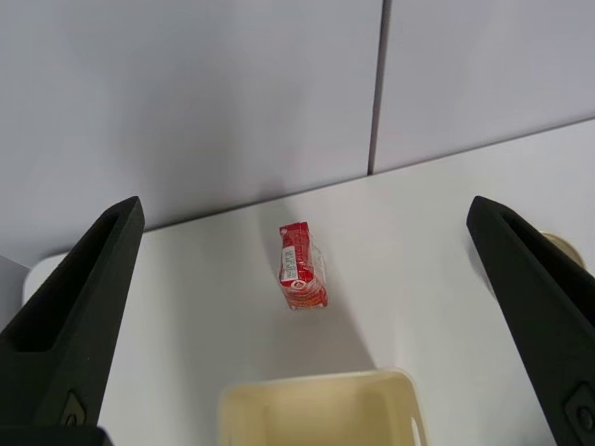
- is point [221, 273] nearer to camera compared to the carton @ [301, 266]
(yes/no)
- no
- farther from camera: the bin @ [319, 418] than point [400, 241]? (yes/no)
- no
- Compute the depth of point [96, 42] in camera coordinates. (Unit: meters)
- 0.254 m, roughly.
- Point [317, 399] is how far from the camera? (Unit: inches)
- Close to 11.6 in.
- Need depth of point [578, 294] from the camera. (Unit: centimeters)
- It's about 9.0 cm away.
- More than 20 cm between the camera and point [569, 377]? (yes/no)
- no
